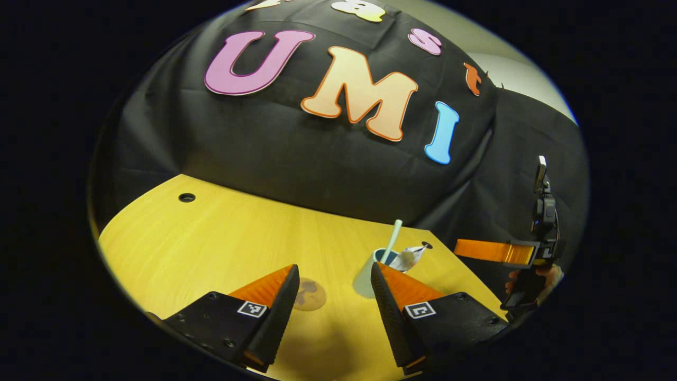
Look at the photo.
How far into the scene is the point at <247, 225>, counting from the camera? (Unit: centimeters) around 36 centimeters
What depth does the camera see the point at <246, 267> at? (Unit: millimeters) around 245 millimeters
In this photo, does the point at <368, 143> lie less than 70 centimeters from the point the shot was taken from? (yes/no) yes
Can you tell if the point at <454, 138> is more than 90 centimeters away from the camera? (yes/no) no
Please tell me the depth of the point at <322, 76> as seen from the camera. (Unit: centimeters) around 38 centimeters
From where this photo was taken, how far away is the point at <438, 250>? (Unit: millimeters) around 524 millimeters
